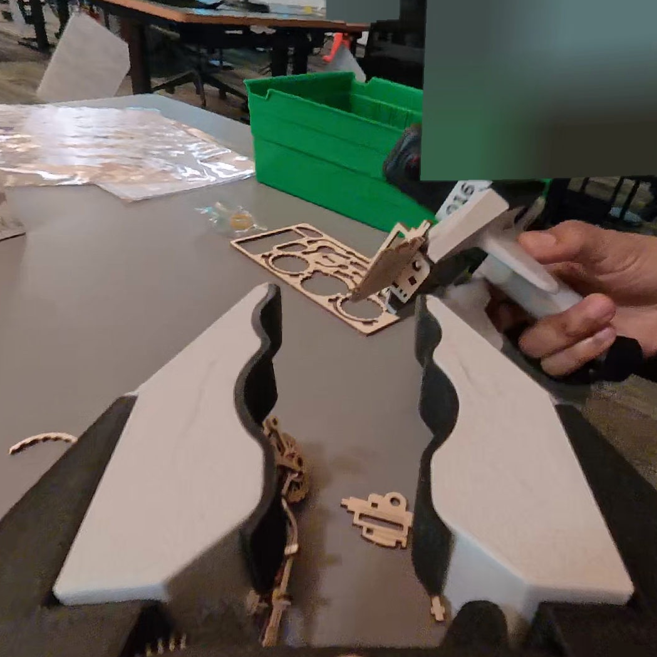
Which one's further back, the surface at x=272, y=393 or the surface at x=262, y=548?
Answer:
The surface at x=272, y=393.
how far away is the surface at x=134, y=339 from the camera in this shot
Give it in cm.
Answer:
32.9 cm.
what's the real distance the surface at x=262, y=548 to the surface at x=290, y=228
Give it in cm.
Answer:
43.5 cm.
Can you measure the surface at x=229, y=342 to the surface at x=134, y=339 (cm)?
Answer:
24.1 cm.
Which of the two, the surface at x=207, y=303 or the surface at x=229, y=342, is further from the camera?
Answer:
The surface at x=207, y=303.
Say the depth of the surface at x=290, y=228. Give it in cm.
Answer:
48.8 cm.
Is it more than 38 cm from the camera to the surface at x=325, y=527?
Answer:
No.
